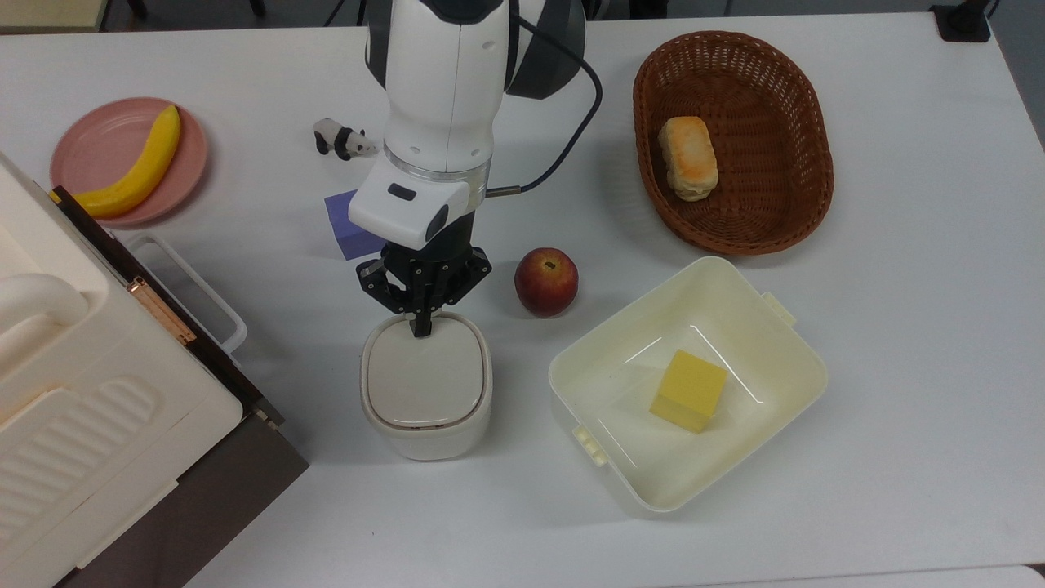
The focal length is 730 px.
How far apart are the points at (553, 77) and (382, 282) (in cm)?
23.4
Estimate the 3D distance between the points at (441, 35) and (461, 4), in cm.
2.4
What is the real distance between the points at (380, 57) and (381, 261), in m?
0.18
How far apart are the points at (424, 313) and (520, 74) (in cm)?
24.7
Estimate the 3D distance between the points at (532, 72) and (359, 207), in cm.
18.2
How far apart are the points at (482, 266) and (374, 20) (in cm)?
24.1
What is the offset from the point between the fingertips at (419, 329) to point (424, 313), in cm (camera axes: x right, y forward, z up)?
1.0, -3.0, 1.7
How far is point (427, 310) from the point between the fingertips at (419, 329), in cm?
3.7
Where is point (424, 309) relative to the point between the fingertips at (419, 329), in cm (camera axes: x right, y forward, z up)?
1.0, -2.9, 2.1
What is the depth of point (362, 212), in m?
0.54
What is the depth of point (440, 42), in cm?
47.9
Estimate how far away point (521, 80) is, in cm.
60.2
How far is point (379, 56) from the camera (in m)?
0.55
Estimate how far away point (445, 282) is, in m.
0.68
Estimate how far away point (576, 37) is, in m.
0.59
